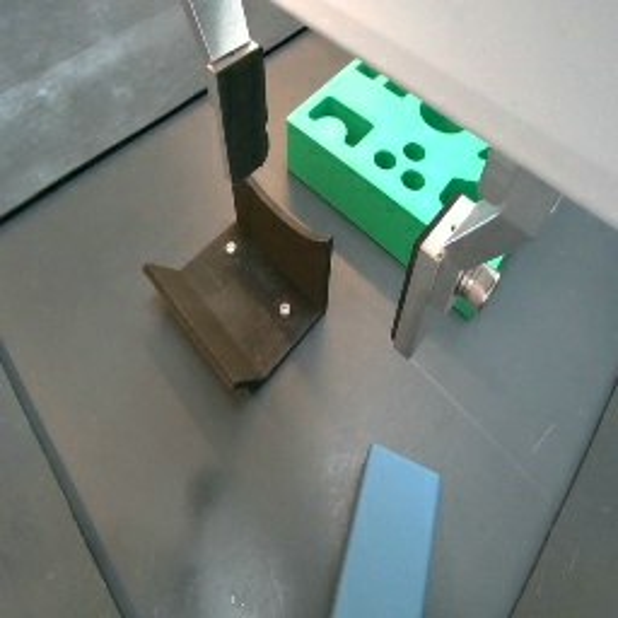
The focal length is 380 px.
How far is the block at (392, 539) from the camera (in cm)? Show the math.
True span: about 4.9 cm
Opposite edges: (350, 530), (430, 547)
Apparent span = sqrt((430 - 350)^2 + (547 - 530)^2) = 82 px
Distance = focal length * true span / apparent span = 380 * 4.9 / 82 = 22.7 cm
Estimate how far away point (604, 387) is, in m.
0.313
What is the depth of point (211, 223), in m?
0.388
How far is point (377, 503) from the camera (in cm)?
24.1
